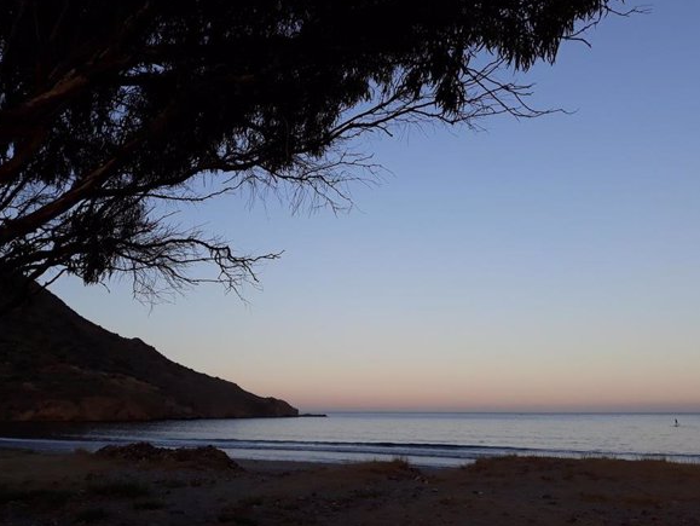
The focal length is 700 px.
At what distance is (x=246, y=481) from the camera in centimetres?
1609

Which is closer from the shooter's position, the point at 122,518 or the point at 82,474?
the point at 122,518

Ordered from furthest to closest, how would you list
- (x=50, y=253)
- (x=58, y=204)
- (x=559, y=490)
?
(x=559, y=490)
(x=50, y=253)
(x=58, y=204)

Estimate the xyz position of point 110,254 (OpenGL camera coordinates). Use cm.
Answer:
(-315, 11, -920)

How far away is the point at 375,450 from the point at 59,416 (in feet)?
149

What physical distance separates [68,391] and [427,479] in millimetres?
70263

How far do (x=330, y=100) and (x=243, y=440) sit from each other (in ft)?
148

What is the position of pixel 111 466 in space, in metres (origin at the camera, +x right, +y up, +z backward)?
(-6.53, -5.57, -19.02)

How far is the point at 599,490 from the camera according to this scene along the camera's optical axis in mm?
14802

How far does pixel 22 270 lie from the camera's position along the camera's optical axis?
8983 millimetres

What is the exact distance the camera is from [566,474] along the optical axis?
1742 cm

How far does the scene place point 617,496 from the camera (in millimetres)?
13791

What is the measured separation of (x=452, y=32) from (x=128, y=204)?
5.13m

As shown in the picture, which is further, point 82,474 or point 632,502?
point 82,474

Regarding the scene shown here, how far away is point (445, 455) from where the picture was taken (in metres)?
35.7

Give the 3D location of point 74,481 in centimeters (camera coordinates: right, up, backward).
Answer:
(-593, -470, -1488)

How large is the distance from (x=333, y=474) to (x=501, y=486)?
13.5 ft

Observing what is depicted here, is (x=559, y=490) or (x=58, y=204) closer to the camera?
(x=58, y=204)

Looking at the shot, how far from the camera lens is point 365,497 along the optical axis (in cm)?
1322

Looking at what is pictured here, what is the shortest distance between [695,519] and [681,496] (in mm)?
3002

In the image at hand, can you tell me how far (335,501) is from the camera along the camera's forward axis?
1267 centimetres

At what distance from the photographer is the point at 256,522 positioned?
9981mm

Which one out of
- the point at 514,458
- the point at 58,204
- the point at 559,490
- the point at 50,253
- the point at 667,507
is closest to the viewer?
the point at 58,204
